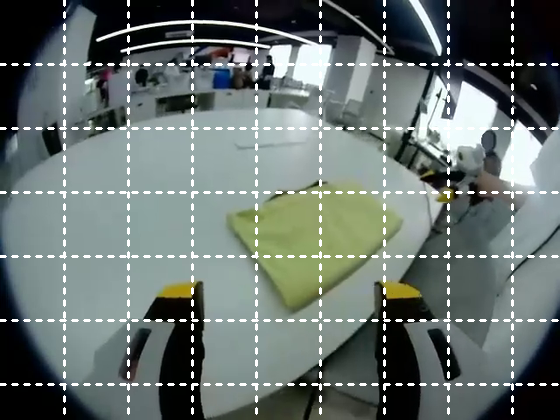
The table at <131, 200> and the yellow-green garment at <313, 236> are 40.6 centimeters apart.
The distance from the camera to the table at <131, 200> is 31.1 centimeters.
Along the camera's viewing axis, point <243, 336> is 18.7 centimeters out.
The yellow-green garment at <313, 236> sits 33.0 centimeters from the camera.
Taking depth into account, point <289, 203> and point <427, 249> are 37.6 centimeters apart.
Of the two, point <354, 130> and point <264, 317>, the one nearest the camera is point <264, 317>.
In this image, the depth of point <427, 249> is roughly 36.9 centimeters.
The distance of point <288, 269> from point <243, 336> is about 11.9 centimeters.
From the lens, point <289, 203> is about 39.6 centimeters away.
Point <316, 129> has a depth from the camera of 95.9 centimeters.
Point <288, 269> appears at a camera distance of 26.5 centimeters.
